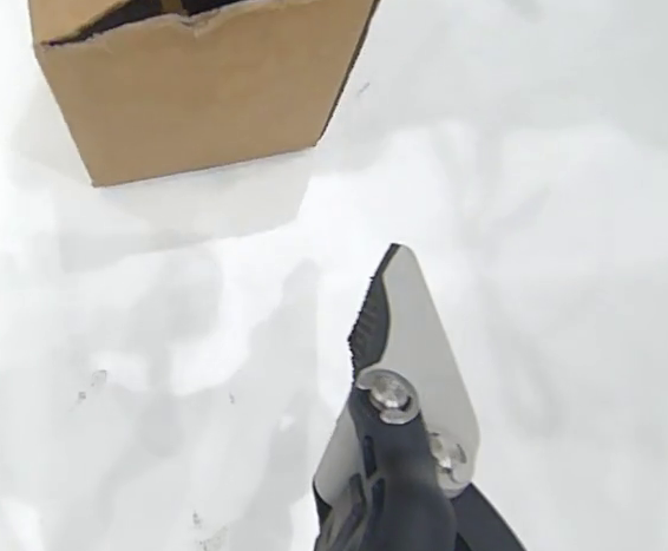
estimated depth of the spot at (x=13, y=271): 17.4 centimeters
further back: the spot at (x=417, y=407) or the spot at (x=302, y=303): The spot at (x=302, y=303)
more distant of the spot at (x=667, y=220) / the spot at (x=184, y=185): The spot at (x=667, y=220)
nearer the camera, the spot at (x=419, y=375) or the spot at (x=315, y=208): The spot at (x=419, y=375)
